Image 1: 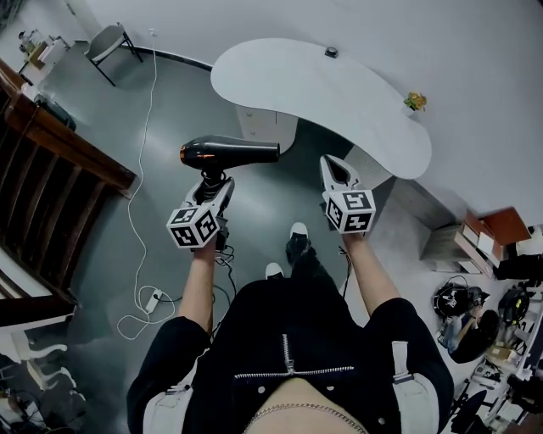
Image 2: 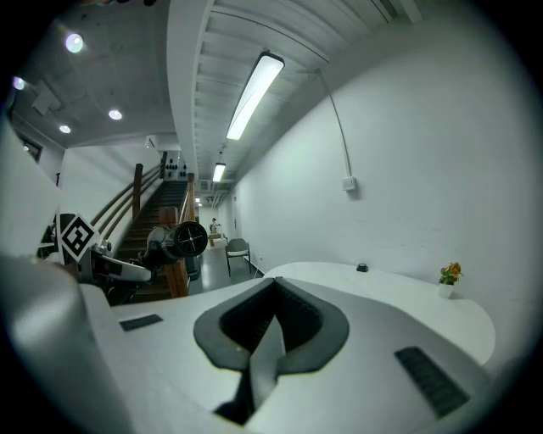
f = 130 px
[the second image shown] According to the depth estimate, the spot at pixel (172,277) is 99 cm from the camera.
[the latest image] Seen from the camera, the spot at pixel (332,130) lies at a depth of 90 cm.
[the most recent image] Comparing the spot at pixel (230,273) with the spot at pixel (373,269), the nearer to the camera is the spot at pixel (373,269).
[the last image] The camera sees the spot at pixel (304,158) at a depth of 123 cm.
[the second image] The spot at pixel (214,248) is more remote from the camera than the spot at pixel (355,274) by 417 cm.
